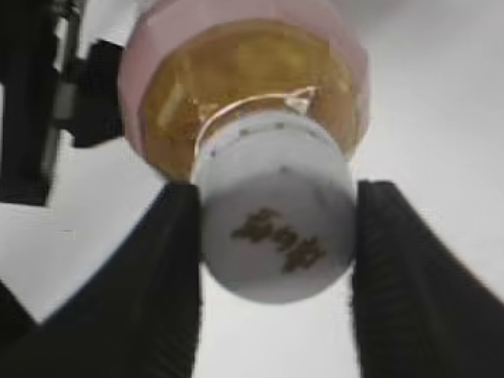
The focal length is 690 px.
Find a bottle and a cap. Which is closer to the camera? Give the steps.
Bottle: pixel (244, 70), depth ≈ 14.9 cm
Cap: pixel (273, 179), depth ≈ 11.7 cm
Comparison: 11.7 < 14.9
Answer: cap
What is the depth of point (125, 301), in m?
0.08
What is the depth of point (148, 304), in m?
0.08
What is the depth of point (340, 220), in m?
0.12
